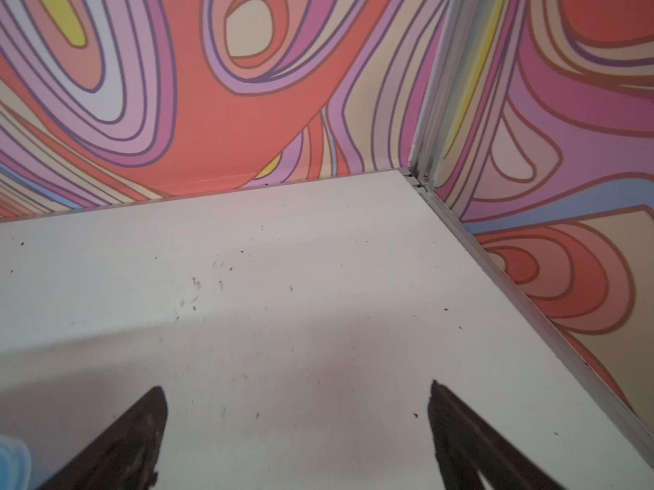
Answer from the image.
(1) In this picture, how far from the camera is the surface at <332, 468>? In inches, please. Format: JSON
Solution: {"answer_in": 7.2}
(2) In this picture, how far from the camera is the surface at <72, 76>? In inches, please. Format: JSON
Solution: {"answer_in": 11.5}
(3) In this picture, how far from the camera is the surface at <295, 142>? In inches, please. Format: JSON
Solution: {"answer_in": 16.4}
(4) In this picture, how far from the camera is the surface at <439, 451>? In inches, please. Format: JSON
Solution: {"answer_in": 3.6}
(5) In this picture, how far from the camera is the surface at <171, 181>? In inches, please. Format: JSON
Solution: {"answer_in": 15.6}
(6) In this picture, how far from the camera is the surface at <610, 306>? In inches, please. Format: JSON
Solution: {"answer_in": 10.8}
